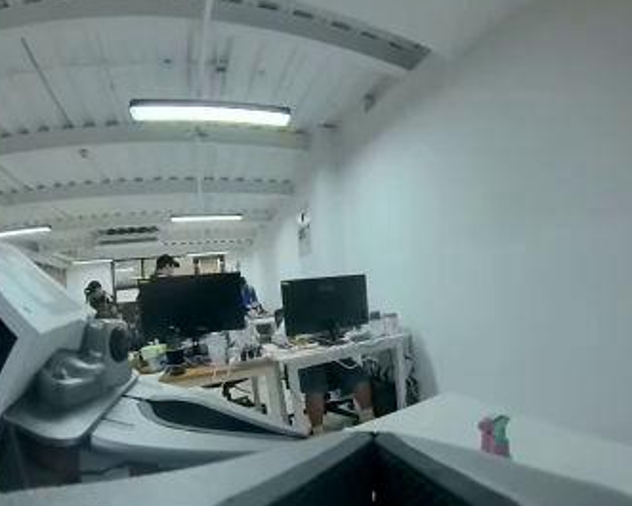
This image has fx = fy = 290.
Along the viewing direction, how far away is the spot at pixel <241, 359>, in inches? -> 61.5in
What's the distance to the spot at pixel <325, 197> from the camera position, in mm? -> 3158mm
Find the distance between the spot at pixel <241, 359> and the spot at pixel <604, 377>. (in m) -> 1.811m
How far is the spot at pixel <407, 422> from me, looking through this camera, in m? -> 0.670m
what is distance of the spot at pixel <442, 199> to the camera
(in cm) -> 173.6cm
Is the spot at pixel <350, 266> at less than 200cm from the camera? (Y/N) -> N
